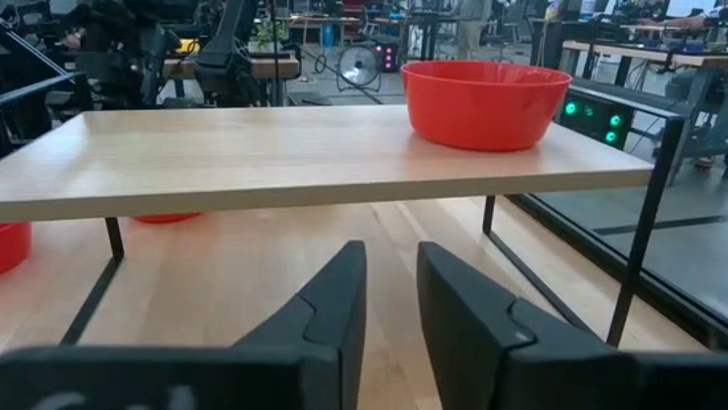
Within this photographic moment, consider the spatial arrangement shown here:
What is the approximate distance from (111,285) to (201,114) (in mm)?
172

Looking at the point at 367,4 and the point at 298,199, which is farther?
the point at 367,4

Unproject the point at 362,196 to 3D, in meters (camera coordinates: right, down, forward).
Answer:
(-0.001, -0.005, 0.248)

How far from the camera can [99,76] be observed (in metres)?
0.49

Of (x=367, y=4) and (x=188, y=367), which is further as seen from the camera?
(x=367, y=4)

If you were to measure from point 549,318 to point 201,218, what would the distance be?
0.48 metres

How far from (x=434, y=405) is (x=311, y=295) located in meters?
0.24

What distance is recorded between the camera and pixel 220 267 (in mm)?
407

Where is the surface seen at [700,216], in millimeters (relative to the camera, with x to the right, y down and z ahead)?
(1387, 46, 1791)

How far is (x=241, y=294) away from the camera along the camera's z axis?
0.37 m

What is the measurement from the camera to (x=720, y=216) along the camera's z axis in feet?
5.91

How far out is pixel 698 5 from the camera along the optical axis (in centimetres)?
210.7

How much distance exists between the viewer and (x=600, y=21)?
80.76 inches

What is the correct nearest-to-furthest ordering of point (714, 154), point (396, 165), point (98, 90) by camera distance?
point (396, 165) → point (98, 90) → point (714, 154)

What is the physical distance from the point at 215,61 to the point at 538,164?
52.7 cm

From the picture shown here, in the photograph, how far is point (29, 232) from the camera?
0.41m

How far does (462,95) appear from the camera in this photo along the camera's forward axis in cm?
30.2

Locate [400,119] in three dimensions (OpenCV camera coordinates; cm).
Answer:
(3.1, -7.3, 36.9)

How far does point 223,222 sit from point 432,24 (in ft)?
8.00

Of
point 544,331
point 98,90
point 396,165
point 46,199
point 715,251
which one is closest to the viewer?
point 544,331

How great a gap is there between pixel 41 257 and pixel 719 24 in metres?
2.53

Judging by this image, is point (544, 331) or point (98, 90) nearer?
point (544, 331)

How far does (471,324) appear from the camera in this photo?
2.83 inches
